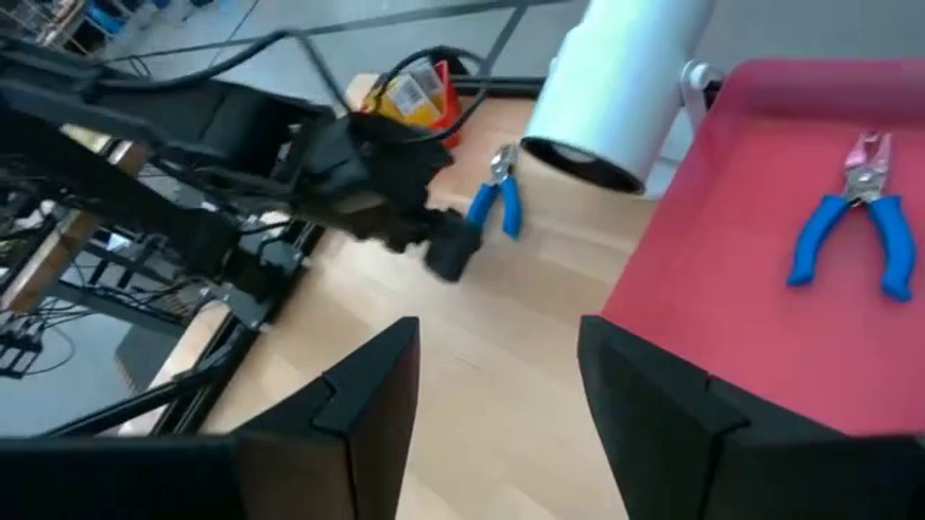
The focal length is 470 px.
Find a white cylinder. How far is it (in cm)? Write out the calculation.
Position in the image: (614, 80)
Edges: (557, 54), (681, 103)
Size in pixels = √((681 − 557)² + (103 − 54)²) = 133 px
Physical size ≈ 9.9 cm
Distance = focal length × physical size / size in pixels = 470 × 9.9 / 133 = 35.0 cm
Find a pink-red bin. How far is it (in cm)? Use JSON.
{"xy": [752, 260], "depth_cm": 36.2}
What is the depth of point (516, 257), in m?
0.49
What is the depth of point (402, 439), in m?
0.09
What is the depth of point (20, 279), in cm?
146.5
